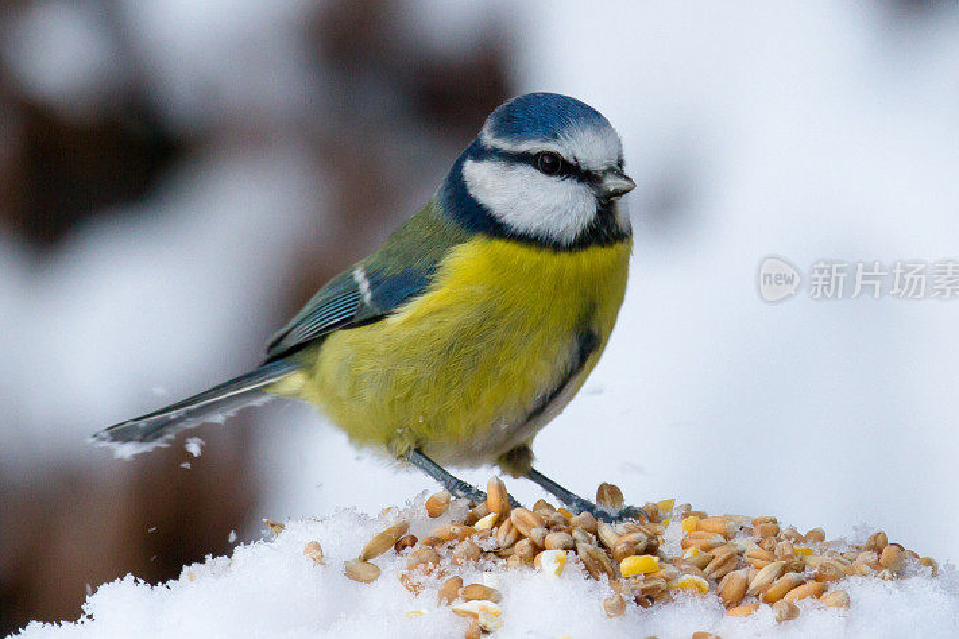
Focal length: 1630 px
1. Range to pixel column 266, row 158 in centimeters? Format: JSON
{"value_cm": 29.5}
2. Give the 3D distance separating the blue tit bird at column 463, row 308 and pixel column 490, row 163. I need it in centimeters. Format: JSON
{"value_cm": 2.6}
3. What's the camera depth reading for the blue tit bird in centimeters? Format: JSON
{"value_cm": 28.3}
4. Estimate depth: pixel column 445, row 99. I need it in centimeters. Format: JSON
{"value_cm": 30.4}
